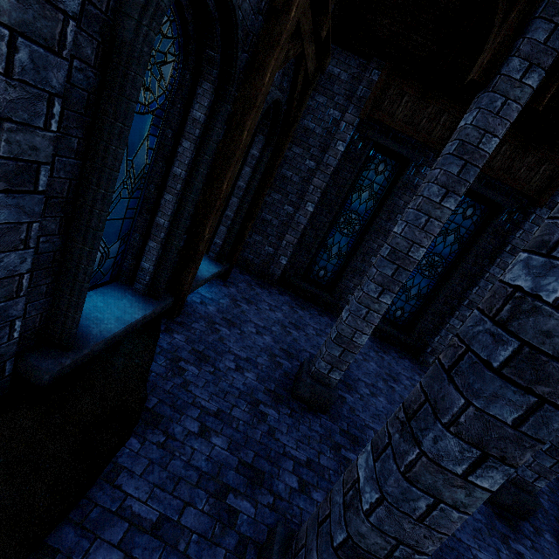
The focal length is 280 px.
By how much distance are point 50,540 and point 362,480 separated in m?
2.59

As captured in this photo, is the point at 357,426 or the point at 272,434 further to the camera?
the point at 357,426

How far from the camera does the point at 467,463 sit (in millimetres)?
1527

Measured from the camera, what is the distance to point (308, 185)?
8.78m

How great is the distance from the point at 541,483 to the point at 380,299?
4364 mm

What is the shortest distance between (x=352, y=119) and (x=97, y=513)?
31.1 ft

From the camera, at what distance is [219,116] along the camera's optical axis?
3836 mm

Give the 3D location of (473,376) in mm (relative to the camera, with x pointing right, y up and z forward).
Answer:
(1035, -514, 1489)

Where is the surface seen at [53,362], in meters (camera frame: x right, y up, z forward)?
(-2.40, -0.89, 2.97)

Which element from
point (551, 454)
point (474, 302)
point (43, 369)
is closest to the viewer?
point (43, 369)

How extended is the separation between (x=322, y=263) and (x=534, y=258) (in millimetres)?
8315

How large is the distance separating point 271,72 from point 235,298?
512cm

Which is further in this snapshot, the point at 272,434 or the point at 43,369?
the point at 272,434

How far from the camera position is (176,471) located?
317 cm

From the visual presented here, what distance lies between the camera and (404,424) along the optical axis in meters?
1.82

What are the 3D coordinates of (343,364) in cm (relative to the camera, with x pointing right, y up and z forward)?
(111, -148, 484)

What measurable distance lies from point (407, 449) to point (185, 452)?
278 centimetres

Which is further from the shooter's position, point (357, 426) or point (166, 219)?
point (357, 426)

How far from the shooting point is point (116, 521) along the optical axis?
2.57m

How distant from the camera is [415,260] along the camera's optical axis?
13.8ft

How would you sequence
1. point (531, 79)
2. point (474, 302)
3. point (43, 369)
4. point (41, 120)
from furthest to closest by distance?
point (474, 302), point (531, 79), point (43, 369), point (41, 120)

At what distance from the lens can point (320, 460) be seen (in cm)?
418

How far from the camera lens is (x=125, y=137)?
2422mm
